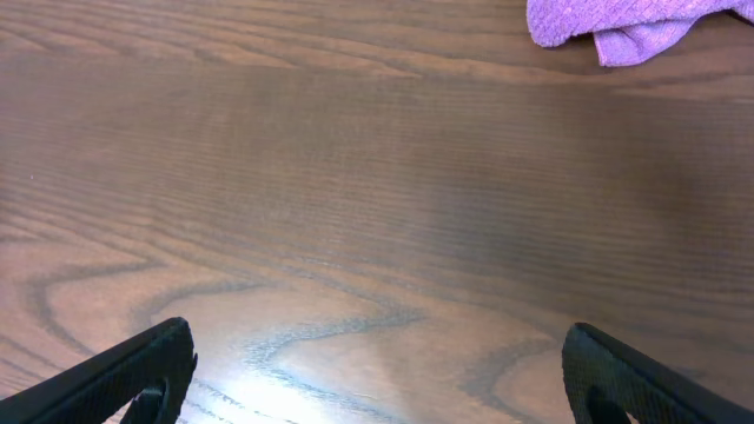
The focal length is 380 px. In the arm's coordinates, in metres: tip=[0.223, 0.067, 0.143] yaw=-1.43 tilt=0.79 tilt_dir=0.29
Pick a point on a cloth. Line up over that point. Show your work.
Cloth: at (637, 27)
Where the gripper would land: (411, 349)
Gap right in the image ≈ 0.163 m
Gap up in the image ≈ 0.209 m
Image right, in the arm's axes = (cos(yaw), sin(yaw)) = (cos(-1.43), sin(-1.43)) = (0.140, -0.990)
Image up, in the arm's axes = (-sin(yaw), cos(yaw)) = (0.990, 0.140)
Move = gap right × image right + gap up × image up = 0.163 × (0.140, -0.990) + 0.209 × (0.990, 0.140) = (0.230, -0.132) m
Target = tip + move = (0.223, 0.067) + (0.230, -0.132) = (0.453, -0.065) m
Distance to move = √(0.230² + (-0.132)²) = 0.265 m
Lined up before moving (within 0.02 m)? 0.265 ≥ 0.02, so no
